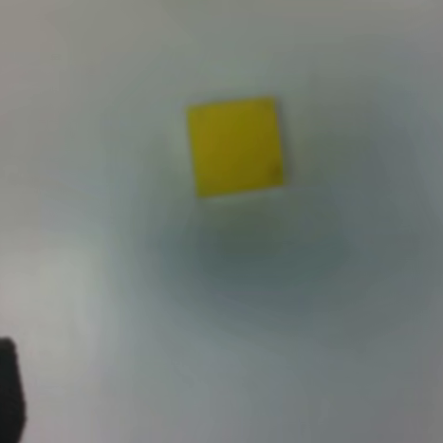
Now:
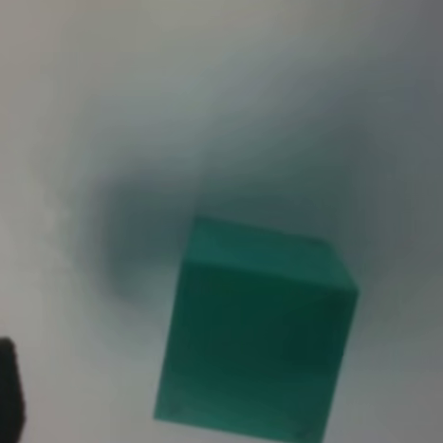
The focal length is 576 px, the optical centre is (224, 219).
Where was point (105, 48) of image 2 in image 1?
out of view
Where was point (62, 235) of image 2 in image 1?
out of view
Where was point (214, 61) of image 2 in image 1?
out of view
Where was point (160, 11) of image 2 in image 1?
out of view
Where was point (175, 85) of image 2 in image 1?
out of view
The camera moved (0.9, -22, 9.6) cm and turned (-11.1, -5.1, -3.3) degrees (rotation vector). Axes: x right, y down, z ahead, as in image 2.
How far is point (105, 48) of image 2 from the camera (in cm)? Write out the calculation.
Match in image 1: out of view, so can't triangulate
Depth ≈ 16.4 cm
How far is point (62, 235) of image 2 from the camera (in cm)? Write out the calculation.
Match in image 1: out of view, so can't triangulate
Depth ≈ 17.2 cm
